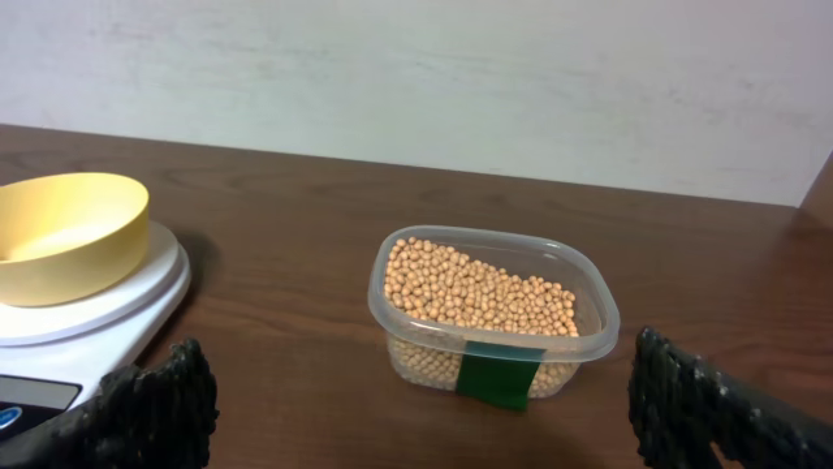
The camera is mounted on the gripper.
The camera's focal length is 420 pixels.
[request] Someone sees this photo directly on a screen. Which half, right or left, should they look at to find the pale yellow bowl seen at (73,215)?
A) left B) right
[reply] A
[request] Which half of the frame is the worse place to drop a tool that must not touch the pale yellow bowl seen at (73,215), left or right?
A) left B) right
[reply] A
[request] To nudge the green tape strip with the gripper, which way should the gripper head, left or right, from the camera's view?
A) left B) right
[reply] B
